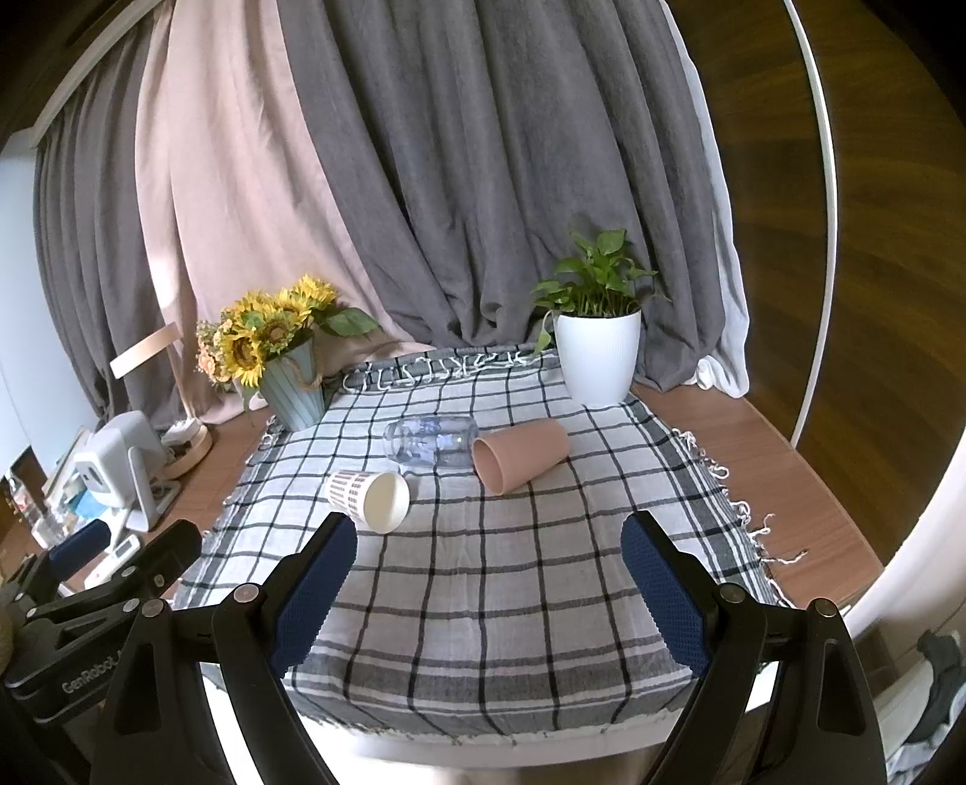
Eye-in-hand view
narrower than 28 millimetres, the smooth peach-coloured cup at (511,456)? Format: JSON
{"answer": false}
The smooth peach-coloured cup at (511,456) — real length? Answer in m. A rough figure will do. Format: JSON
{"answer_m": 0.12}
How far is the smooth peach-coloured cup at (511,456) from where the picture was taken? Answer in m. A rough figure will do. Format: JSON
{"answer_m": 0.42}
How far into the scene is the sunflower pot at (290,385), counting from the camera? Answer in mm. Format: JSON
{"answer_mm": 601}
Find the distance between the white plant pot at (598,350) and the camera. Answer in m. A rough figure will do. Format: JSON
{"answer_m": 0.52}
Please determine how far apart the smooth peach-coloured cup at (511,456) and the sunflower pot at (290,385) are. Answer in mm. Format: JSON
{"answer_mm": 435}
